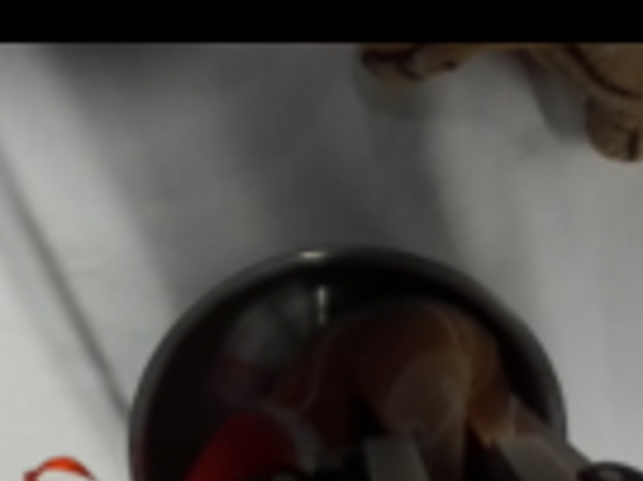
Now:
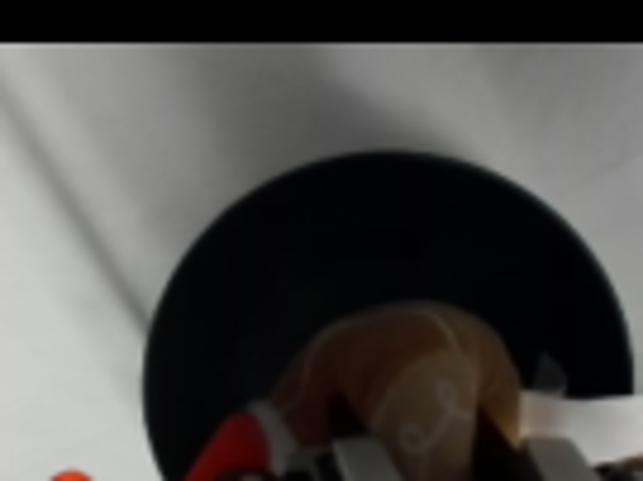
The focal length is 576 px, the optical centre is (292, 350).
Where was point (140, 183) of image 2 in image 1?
out of view
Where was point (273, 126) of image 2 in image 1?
out of view
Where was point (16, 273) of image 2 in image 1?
out of view
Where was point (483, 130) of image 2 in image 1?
out of view
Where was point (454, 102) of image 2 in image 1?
out of view
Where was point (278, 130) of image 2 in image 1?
out of view
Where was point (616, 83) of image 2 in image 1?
out of view
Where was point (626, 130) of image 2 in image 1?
out of view
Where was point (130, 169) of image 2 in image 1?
out of view
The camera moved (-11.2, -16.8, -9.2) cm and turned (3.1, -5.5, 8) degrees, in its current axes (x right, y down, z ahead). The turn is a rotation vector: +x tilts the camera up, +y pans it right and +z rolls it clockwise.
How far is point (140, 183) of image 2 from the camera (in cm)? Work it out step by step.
In image 1: out of view, so can't triangulate
Depth by eye ≈ 25.5 cm
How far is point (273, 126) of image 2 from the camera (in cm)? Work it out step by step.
In image 1: out of view, so can't triangulate
Depth by eye ≈ 24.5 cm
